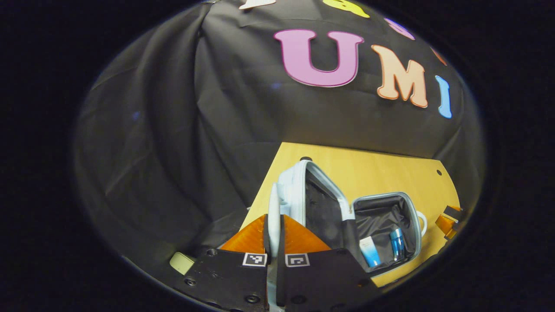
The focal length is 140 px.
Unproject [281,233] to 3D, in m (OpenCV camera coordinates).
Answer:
(0.003, 0.068, 0.097)

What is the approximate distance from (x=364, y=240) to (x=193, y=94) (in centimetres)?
88.4

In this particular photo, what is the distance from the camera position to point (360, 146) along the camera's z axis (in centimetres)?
58.6

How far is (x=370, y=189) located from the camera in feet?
1.371

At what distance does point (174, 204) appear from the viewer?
0.530 meters

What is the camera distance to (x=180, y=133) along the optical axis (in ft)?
1.636

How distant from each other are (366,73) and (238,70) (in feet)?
1.649

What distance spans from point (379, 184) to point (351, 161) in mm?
175

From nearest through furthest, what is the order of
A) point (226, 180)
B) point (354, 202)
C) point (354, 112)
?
1. point (354, 202)
2. point (354, 112)
3. point (226, 180)

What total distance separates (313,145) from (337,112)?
0.229 m

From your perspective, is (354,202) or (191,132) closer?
(354,202)

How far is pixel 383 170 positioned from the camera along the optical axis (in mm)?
481

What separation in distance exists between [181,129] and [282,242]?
631 mm

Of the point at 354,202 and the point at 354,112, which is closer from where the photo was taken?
the point at 354,202

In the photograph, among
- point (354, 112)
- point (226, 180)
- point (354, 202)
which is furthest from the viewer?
point (226, 180)

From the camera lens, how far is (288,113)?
0.569 meters

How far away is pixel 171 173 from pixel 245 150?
405mm

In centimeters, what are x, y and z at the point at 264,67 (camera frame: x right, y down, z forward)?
(-5.0, -39.9, 42.3)

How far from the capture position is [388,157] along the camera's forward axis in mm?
543

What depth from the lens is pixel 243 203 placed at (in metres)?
0.958

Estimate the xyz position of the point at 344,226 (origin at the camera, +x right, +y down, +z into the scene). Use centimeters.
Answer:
(16.3, 18.8, 27.3)

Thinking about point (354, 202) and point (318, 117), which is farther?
point (318, 117)

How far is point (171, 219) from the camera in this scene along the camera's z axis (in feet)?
1.663
